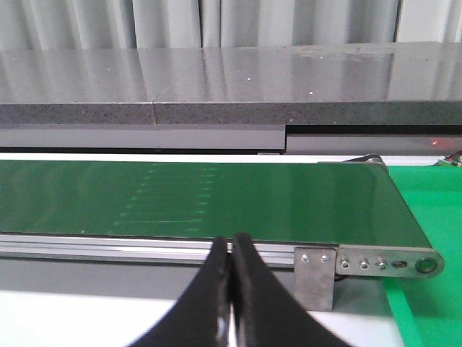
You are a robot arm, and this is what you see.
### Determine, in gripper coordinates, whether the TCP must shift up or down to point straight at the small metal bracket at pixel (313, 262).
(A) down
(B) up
A

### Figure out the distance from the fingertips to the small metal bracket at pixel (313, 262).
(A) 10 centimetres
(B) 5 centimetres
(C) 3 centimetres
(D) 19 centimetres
D

